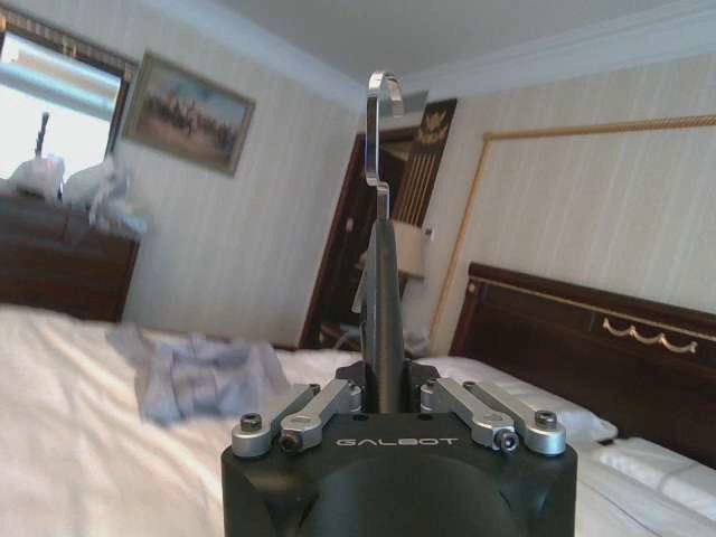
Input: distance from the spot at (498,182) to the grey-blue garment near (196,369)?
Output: 2.11 meters
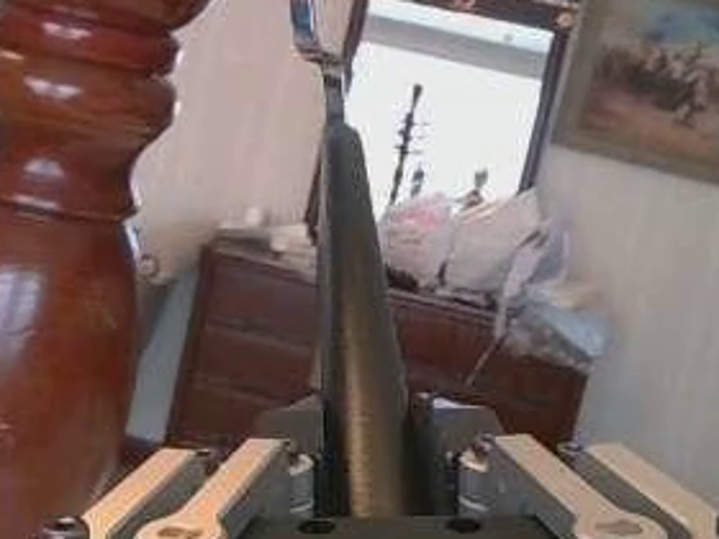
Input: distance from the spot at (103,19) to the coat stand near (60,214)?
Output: 0.07 meters
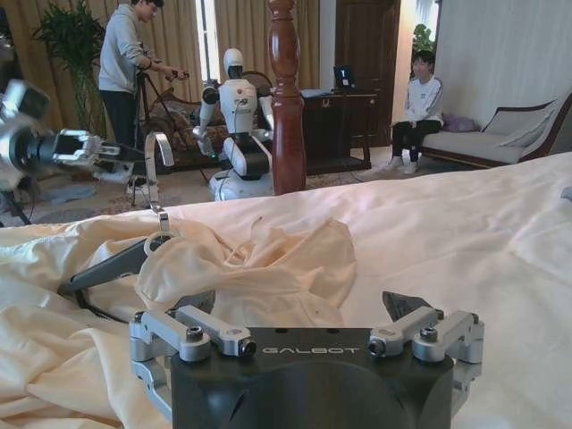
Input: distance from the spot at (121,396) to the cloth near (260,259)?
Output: 0.26 meters
